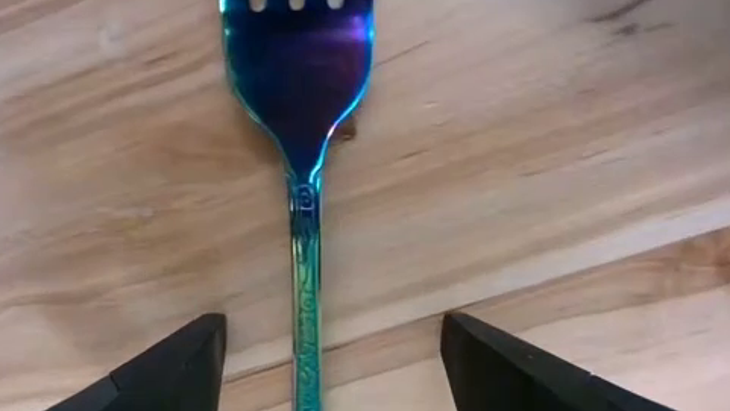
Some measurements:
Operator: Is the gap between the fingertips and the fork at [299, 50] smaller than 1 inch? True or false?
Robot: false
